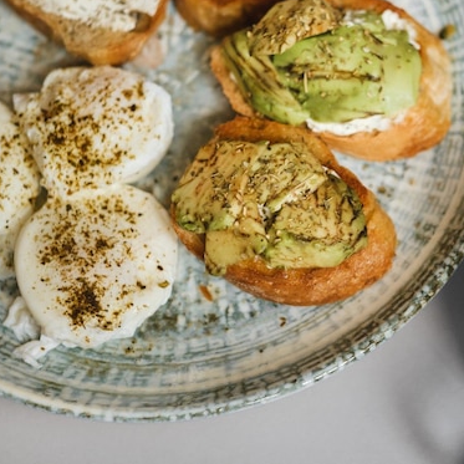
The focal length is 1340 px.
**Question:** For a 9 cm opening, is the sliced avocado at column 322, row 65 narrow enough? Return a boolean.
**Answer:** true

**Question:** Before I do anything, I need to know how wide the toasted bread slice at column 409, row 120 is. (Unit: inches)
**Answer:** 2.4 in

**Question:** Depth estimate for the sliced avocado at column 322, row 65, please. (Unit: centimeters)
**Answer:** 50.0 cm

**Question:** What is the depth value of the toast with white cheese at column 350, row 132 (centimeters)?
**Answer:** 51.8 cm

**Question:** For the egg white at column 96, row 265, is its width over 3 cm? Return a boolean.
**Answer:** true

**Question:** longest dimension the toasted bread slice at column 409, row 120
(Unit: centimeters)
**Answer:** 9.2 cm

